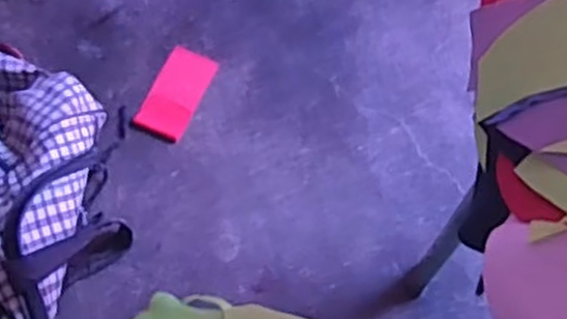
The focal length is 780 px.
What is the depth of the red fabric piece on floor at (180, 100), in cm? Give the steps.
Opposite edges: (197, 53), (153, 135)
Real span: about 11.5 cm
Span in the image = sqrt((197 - 153)^2 + (135 - 53)^2) = 93 px
Distance from the camera = focal length * real span / span in the image = 780 * 11.5 / 93 = 96.5 cm
